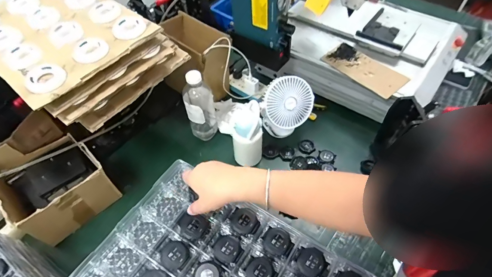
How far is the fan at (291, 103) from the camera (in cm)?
86.8
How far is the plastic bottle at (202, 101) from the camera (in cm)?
86.4
